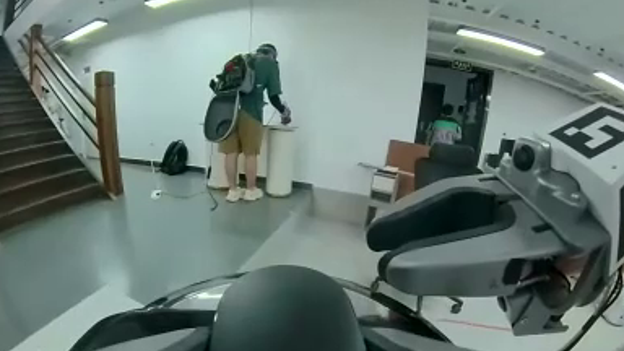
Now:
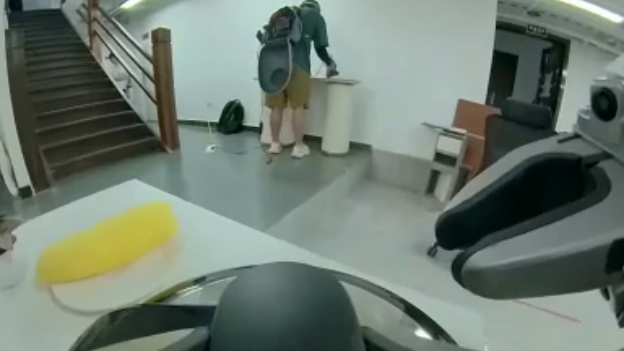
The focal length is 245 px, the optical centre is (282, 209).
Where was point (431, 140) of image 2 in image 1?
[367, 179]
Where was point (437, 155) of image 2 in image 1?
[373, 192]
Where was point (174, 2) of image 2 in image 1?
[117, 38]
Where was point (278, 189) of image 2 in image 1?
[227, 239]
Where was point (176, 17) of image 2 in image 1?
[118, 54]
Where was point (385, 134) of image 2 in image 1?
[324, 172]
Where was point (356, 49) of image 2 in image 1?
[295, 93]
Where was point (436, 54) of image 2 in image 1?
[369, 97]
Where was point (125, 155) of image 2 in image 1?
[68, 203]
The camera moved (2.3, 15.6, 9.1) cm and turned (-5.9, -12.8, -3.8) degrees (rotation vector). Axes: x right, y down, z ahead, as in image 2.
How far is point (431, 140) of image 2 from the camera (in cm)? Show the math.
In image 1: (367, 179)
Lens distortion: too large to triangulate
Estimated depth ≈ 225.3 cm
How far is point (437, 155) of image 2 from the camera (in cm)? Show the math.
In image 1: (373, 192)
Lens distortion: too large to triangulate
Estimated depth ≈ 195.9 cm
